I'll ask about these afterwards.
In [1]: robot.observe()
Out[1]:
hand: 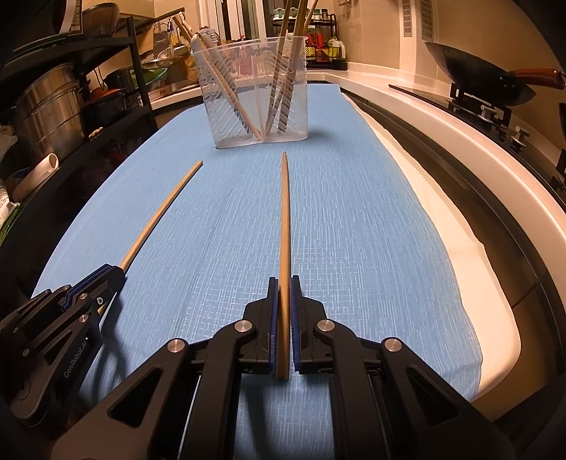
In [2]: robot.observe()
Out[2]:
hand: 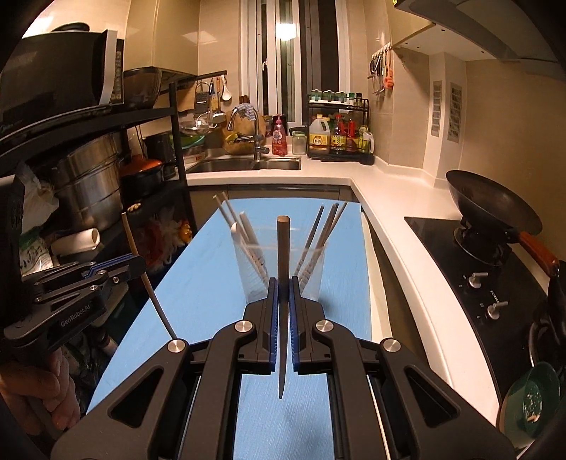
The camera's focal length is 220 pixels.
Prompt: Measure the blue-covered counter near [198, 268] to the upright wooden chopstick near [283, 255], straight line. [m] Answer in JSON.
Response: {"value_m": 0.458}

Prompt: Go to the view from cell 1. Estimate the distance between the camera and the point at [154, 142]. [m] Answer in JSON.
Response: {"value_m": 0.393}

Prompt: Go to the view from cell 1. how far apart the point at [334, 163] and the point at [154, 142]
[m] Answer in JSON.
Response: {"value_m": 0.400}

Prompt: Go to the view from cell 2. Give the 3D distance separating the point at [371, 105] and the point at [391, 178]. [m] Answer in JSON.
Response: {"value_m": 0.543}

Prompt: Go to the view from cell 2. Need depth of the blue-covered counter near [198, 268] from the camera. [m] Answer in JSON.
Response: {"value_m": 0.507}

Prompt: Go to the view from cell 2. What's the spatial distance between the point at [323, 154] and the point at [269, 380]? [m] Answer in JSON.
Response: {"value_m": 1.247}

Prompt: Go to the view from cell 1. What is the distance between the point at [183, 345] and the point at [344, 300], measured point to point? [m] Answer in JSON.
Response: {"value_m": 0.091}

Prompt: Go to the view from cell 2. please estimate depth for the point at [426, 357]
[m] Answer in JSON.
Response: {"value_m": 0.261}

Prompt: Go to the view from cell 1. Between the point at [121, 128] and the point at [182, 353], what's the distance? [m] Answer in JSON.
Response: {"value_m": 0.862}

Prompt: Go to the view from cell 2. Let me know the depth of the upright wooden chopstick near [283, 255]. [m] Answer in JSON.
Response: {"value_m": 0.108}

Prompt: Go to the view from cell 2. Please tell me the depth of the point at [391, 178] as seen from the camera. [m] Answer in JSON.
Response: {"value_m": 0.961}

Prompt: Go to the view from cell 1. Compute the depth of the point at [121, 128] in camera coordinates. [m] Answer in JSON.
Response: {"value_m": 0.564}

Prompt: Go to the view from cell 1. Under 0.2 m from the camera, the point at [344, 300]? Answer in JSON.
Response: {"value": true}

